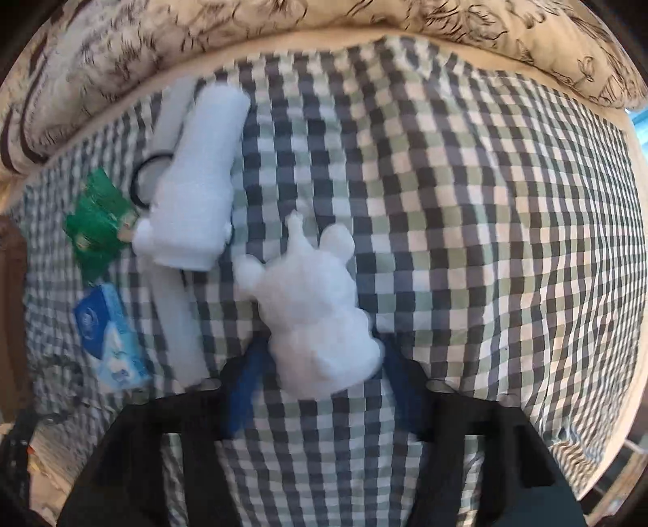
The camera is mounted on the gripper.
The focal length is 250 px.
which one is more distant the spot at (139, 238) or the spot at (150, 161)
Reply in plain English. I think the spot at (150, 161).
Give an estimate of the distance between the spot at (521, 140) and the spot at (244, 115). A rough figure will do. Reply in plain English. Around 17 centimetres, point to point.
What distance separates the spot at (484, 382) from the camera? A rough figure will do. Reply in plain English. About 10 centimetres from the camera.
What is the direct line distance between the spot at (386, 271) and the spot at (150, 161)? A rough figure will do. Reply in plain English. Roughly 16 centimetres.
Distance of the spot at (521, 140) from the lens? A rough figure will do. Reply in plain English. That's 10 centimetres.
